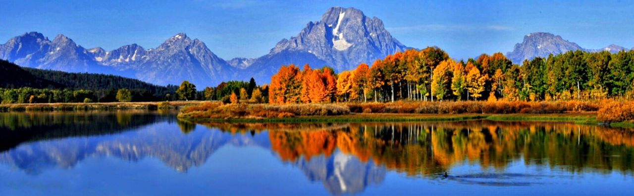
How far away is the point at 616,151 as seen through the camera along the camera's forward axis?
33.3 meters

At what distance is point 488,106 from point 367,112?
596 inches

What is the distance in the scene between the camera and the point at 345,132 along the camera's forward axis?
164 feet

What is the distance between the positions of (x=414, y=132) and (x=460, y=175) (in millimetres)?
23094

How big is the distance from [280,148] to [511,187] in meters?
19.1

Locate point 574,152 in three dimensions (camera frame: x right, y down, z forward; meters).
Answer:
(14.93, 3.16, 33.25)

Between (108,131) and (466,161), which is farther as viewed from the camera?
(108,131)

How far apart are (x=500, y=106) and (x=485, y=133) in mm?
26010

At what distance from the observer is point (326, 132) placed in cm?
4991

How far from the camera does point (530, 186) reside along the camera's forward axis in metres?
23.4

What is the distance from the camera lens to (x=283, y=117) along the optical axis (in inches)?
2643

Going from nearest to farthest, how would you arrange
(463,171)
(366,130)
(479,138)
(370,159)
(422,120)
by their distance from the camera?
(463,171) < (370,159) < (479,138) < (366,130) < (422,120)

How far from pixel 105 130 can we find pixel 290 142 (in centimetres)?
2672

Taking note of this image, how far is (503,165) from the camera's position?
28719 mm

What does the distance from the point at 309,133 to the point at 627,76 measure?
53969 millimetres

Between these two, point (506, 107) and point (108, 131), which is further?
point (506, 107)

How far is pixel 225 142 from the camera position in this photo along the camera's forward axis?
45.2m

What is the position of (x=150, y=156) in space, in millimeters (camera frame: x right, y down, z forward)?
(-10733, 3764, 36906)

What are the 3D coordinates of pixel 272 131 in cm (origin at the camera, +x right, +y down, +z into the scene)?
(-413, 311, 5284)

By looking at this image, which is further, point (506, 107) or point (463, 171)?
point (506, 107)

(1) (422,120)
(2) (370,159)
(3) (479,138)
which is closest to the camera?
(2) (370,159)

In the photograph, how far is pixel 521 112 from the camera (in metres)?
68.9

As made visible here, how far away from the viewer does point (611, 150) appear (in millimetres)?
33562
